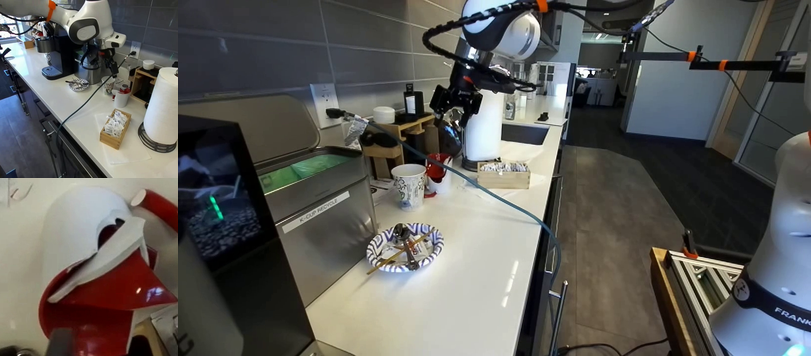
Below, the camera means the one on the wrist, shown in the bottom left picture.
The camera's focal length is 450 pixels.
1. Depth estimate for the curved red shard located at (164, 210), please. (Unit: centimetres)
36.8 centimetres.
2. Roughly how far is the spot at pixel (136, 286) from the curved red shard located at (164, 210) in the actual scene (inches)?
The distance is about 3.2 inches.
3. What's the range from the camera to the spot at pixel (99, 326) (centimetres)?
About 31.4 centimetres.
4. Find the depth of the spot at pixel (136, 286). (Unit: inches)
12.7 inches, roughly.
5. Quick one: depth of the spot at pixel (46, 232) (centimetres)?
34.9 centimetres, roughly.
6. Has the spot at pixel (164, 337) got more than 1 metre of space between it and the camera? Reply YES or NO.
NO
